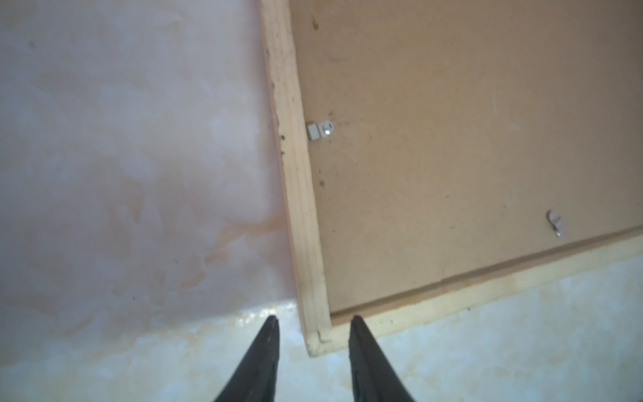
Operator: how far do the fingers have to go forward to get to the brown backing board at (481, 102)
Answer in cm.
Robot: Still 10 centimetres.
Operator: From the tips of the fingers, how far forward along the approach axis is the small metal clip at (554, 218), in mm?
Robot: That'd be 79 millimetres.
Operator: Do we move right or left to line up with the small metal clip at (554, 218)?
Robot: Easy: right.
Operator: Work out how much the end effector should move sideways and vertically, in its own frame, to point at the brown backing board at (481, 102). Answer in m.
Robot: You'd move 0.11 metres right and 0.08 metres up.
